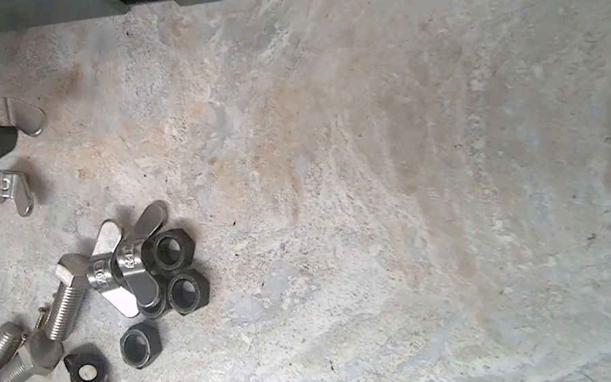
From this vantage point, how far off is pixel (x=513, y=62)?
approx. 22 cm
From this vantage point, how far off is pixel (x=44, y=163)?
approx. 29 cm
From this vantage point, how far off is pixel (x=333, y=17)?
approx. 24 cm
